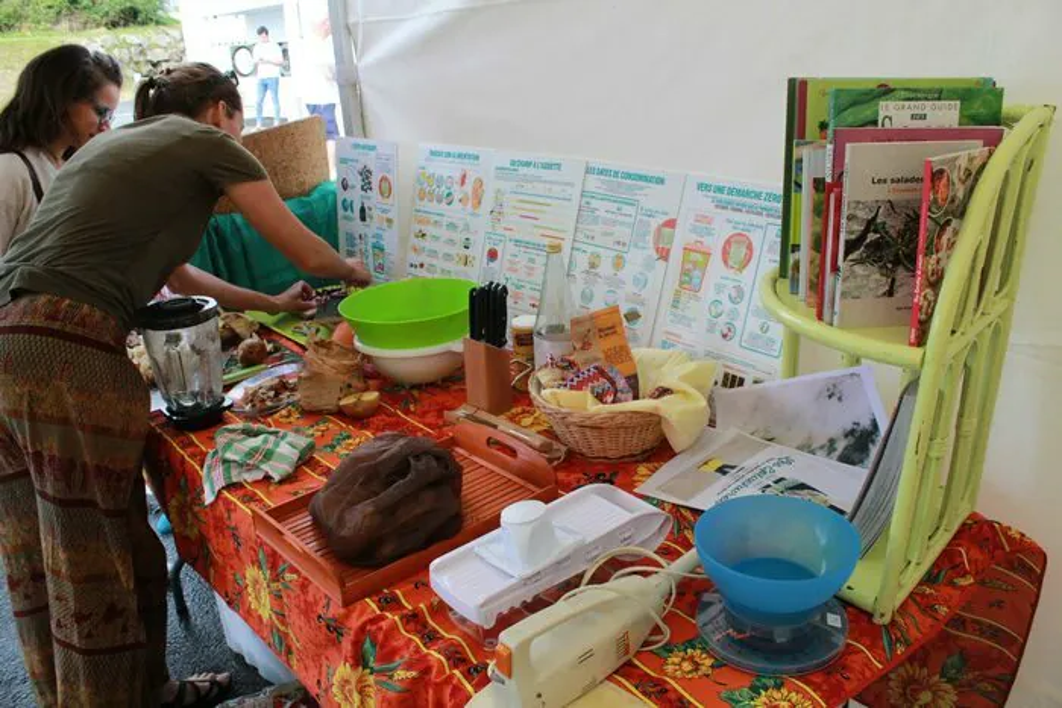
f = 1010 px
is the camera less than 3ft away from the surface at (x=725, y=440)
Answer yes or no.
No
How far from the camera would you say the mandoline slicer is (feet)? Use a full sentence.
The range from the camera to the mandoline slicer is 4.3ft.
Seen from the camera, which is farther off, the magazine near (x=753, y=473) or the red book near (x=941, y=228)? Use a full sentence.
Of the magazine near (x=753, y=473) and the red book near (x=941, y=228), the camera is farther from the magazine.
